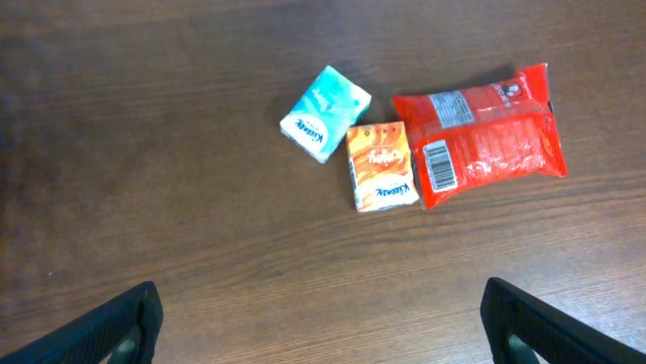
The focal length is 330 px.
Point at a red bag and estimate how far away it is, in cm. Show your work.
Position in the image: (480, 129)
Edge pixels: (471, 88), (492, 182)
Size in pixels = √((492 - 471)² + (182 - 88)²) = 96 px
True size ≈ 9.2 cm
Distance = focal length × true size / size in pixels = 330 × 9.2 / 96 = 31.6 cm
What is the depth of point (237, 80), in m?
0.329
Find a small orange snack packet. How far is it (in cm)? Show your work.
Position in the image: (378, 142)
Edge pixels: (374, 124), (388, 208)
Size in pixels = √((388 - 374)² + (208 - 124)²) = 85 px
True size ≈ 7.6 cm
Distance = focal length × true size / size in pixels = 330 × 7.6 / 85 = 29.5 cm
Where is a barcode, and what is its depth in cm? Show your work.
Position in the image: (436, 151)
Edge pixels: (433, 143), (446, 190)
Size in pixels = √((446 - 433)² + (190 - 143)²) = 49 px
True size ≈ 4.3 cm
Distance = focal length × true size / size in pixels = 330 × 4.3 / 49 = 29.0 cm
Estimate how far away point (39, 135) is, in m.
0.301
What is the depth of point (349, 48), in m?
0.347
